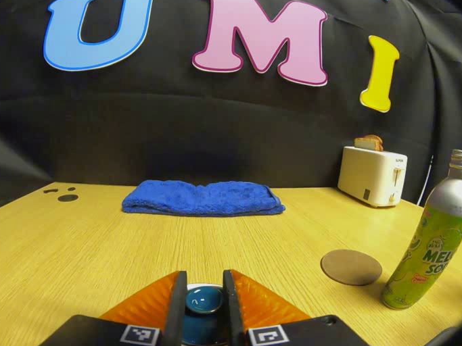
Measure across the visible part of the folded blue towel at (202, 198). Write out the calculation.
Actual size ~ 32.7 cm
Endpoints: (125, 197), (279, 199)
Size in the image = sqrt((279 - 125)**2 + (199 - 197)**2) = 154 px
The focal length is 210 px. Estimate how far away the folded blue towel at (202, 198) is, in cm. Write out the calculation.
Distance = focal length * actual size / size in the image = 210 * 32.7 / 154 = 44.6 cm
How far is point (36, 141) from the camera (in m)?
0.462
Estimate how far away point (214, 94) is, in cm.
46.7
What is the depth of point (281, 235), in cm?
32.0
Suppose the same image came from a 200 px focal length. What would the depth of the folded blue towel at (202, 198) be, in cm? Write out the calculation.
Distance = focal length * actual size / size in the image = 200 * 32.7 / 154 = 42.5 cm
